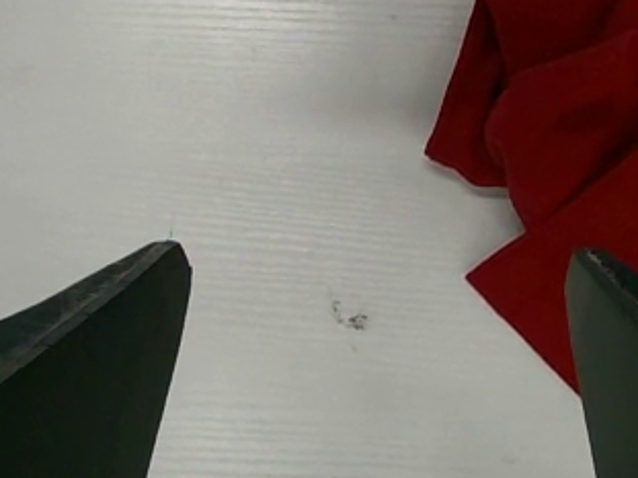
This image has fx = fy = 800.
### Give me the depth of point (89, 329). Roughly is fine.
4 inches.

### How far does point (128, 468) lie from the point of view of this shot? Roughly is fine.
5 inches.

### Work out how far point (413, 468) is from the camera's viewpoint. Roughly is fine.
14 inches.

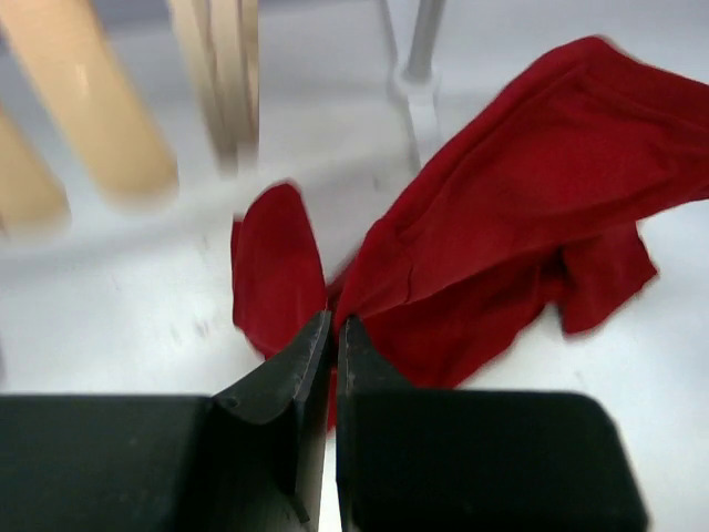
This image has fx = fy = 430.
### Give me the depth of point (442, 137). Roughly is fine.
18 inches.

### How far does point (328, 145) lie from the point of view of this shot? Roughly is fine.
19 inches.

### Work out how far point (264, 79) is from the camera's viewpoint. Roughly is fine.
19 inches.

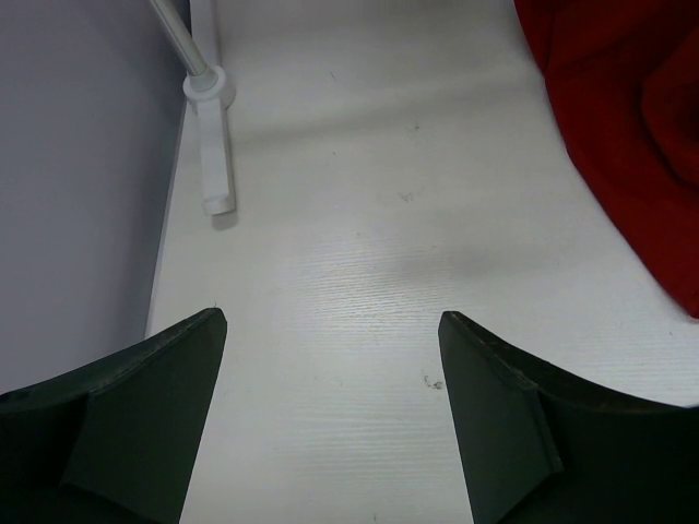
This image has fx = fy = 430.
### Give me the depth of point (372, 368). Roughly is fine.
15 inches.

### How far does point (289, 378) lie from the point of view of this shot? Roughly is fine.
16 inches.

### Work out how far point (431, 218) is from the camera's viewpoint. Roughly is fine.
17 inches.

